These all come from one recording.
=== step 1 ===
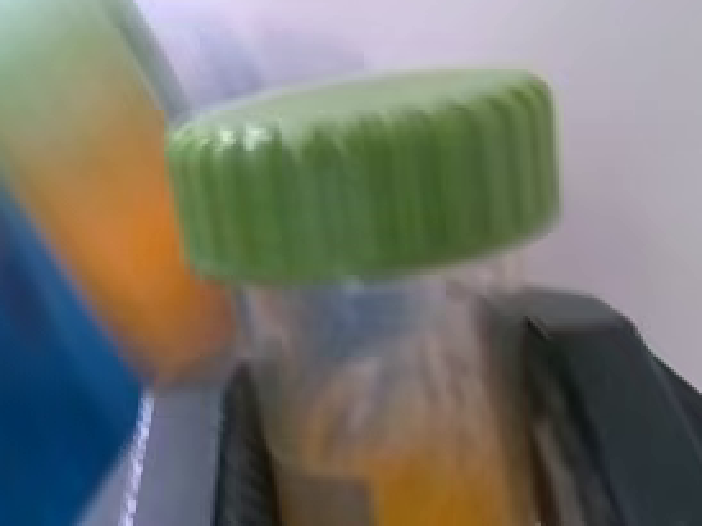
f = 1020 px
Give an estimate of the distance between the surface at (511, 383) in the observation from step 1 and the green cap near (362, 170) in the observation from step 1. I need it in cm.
2.4 centimeters.

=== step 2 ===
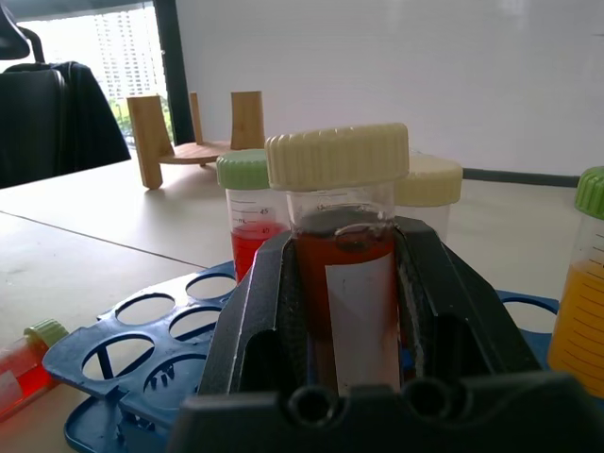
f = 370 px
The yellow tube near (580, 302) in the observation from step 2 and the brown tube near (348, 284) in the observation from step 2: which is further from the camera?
The yellow tube.

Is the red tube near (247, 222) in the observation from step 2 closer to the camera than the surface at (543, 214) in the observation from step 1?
No.

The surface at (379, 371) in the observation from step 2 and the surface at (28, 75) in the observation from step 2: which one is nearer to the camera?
The surface at (379, 371) in the observation from step 2.

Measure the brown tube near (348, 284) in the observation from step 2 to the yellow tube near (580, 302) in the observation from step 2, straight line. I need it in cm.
9.9 centimeters.

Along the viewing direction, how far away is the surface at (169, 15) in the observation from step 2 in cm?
94.6 centimeters.

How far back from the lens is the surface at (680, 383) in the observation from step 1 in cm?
7.7 centimeters.

